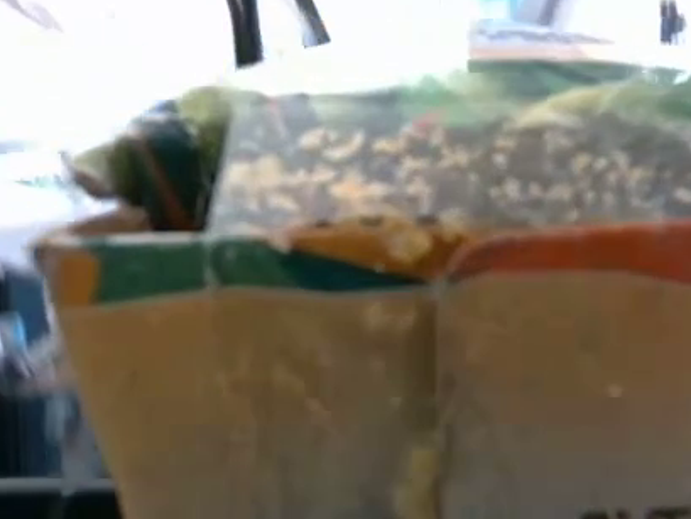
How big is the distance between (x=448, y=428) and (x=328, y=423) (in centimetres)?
1.2

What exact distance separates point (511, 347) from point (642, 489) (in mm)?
20

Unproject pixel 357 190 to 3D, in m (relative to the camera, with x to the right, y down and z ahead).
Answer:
(0.001, -0.007, 0.053)

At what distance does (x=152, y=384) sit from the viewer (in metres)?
0.053

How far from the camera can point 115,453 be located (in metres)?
0.054

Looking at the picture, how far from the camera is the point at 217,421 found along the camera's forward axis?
5.4 cm

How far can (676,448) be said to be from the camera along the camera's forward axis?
4.8 centimetres

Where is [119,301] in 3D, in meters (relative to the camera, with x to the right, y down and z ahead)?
(-0.020, 0.004, 0.052)

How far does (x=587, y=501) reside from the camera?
0.167ft

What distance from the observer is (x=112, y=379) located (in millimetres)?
53

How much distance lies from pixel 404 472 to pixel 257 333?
0.065ft

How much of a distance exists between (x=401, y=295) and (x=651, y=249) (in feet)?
0.073

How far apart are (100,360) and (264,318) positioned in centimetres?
1.6

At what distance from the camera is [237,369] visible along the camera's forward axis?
0.169ft

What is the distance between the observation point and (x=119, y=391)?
0.053 meters

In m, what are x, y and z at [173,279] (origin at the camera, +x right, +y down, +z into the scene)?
(-0.015, 0.002, 0.050)

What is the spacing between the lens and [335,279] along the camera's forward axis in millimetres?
49

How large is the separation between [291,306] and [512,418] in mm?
23
